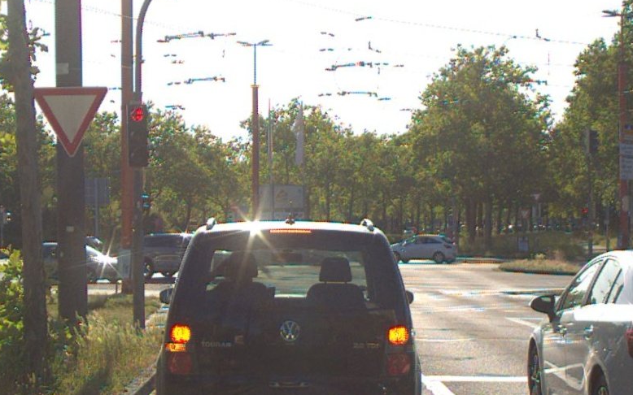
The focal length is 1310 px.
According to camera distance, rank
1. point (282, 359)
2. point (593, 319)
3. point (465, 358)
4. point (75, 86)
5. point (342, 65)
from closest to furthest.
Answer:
point (282, 359)
point (593, 319)
point (75, 86)
point (465, 358)
point (342, 65)

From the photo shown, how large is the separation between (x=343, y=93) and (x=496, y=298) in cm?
693

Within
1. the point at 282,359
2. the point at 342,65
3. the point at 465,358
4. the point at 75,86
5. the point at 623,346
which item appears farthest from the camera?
the point at 342,65

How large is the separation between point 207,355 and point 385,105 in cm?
3331

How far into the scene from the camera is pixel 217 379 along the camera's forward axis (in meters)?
7.94

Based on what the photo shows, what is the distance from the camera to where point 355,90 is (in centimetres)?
3681

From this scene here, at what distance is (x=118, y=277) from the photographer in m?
39.9

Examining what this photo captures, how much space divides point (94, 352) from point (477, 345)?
7396 mm

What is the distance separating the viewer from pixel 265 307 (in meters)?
9.74

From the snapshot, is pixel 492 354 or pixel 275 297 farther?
pixel 492 354

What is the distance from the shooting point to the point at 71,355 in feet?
41.2

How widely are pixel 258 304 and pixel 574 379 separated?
8.41 feet

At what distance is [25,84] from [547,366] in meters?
5.41

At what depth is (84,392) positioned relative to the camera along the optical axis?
1158 cm

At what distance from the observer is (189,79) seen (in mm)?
33313

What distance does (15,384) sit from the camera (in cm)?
1075

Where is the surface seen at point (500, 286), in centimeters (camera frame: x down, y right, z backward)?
(268, 581, -4143)

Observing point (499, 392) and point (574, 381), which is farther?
point (499, 392)

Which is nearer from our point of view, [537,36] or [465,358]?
[465,358]

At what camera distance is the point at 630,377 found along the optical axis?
339 inches

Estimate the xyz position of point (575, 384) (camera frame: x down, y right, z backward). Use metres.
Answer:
(1.39, 2.01, -10.21)

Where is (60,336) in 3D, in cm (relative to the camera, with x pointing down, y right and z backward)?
(131, -252, -1289)

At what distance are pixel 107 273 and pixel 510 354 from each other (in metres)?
31.5
